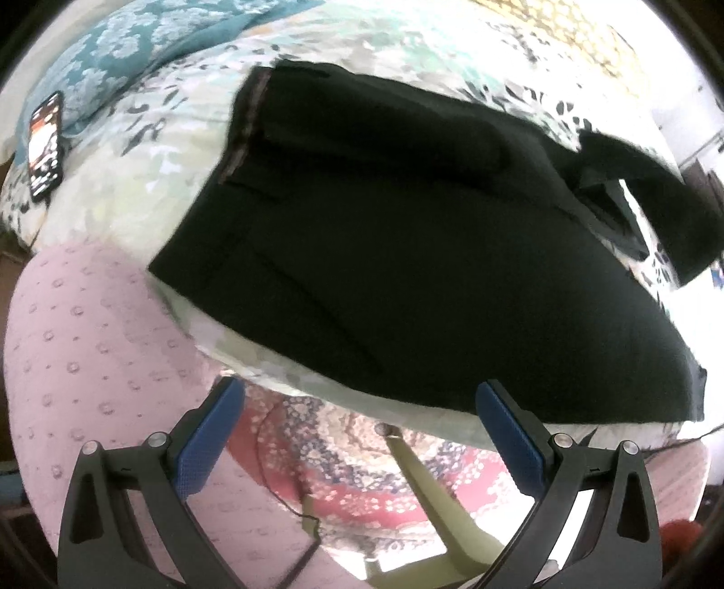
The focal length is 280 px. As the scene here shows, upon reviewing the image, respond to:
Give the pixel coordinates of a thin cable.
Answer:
(288, 508)

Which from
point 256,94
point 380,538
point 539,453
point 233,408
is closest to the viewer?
point 539,453

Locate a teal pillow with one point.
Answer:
(112,69)

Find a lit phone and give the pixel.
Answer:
(44, 144)

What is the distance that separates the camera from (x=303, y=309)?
0.578ft

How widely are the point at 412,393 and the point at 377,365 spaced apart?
3.0 centimetres

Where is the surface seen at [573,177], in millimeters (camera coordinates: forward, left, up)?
(272, -297, 168)

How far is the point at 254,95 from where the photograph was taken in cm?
17.2

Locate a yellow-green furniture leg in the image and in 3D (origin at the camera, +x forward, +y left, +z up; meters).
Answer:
[430, 489], at (0.332, -0.106, -0.278)

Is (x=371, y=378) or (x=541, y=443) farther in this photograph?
(x=371, y=378)

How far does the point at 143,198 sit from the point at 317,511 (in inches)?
27.39

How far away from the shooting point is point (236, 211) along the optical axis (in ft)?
0.611

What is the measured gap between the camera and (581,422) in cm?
18.1

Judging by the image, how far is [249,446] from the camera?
1.801ft

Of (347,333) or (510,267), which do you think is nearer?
(347,333)

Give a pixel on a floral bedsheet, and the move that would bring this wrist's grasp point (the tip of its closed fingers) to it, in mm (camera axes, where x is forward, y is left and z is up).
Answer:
(149,149), offset (84, 234, 203)

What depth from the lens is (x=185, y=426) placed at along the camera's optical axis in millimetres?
71

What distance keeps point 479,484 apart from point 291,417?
52.6cm

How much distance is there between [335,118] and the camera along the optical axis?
18.2 centimetres

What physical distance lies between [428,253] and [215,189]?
0.175 meters

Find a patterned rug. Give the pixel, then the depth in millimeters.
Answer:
(352,457), 567 millimeters

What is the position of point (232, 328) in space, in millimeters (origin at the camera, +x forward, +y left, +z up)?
(171, 83, -19)

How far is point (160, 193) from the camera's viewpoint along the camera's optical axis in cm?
20.0
